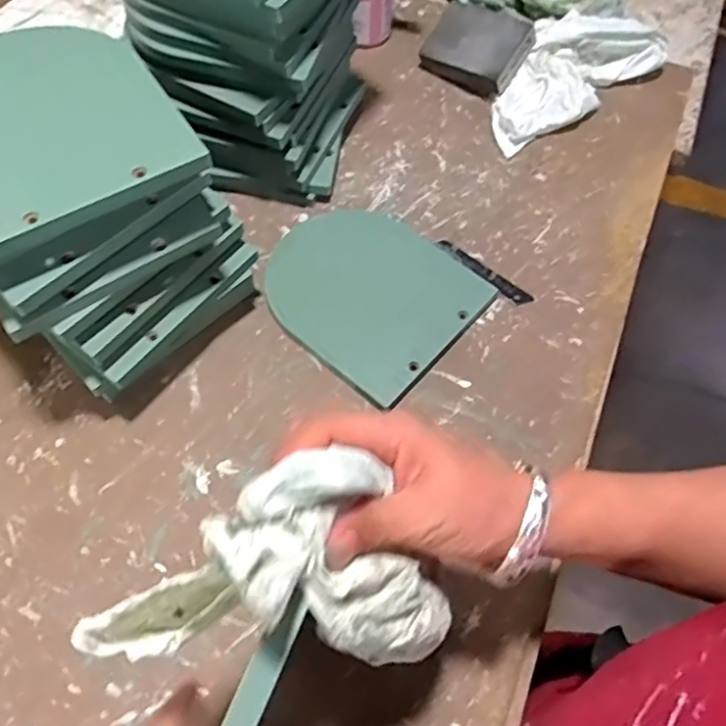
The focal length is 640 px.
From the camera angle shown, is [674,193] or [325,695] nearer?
[325,695]

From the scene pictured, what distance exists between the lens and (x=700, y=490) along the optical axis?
1.075ft

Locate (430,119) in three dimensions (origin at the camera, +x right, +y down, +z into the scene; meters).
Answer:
(0.071, -0.258, 0.667)

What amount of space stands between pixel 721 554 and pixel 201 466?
33.8 centimetres

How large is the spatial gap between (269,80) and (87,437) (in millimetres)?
312

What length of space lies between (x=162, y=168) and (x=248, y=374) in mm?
192

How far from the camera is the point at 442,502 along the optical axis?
0.956 feet

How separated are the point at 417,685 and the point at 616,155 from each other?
1.703ft

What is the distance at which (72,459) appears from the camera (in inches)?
18.78

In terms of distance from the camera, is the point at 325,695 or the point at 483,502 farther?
the point at 325,695

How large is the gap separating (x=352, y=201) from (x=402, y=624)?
42.5 cm

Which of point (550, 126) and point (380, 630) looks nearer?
point (380, 630)

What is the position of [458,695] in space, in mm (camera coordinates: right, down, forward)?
(61, 212, 412)

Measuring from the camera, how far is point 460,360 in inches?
20.74

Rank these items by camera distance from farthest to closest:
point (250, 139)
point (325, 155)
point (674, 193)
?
point (674, 193), point (325, 155), point (250, 139)

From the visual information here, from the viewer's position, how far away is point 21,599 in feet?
1.415

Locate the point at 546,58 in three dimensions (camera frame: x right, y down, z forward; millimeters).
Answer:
(194, -324, 672)

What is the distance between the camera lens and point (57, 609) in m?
0.428

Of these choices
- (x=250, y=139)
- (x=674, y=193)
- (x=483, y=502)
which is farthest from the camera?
(x=674, y=193)

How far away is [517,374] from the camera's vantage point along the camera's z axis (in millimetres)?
520

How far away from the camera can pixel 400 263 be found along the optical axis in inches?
21.94

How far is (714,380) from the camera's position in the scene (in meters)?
1.792

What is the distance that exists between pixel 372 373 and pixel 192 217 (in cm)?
18.1
